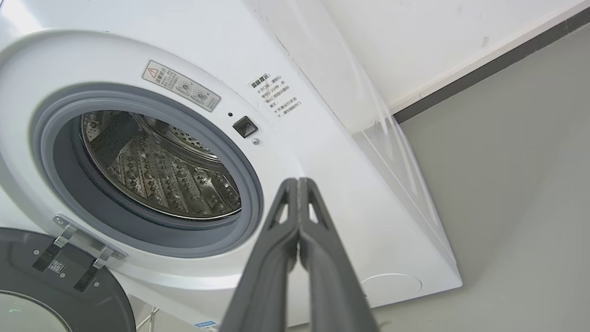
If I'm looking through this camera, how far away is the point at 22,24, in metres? 0.265 metres.
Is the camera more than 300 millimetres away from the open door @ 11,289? Yes.
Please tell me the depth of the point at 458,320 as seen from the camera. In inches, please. 19.2 inches.
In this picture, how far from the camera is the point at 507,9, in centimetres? 71.9 centimetres.
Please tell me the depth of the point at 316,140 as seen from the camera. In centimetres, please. 32.0 centimetres.
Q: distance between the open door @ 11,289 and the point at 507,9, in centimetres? 120.4 centimetres.
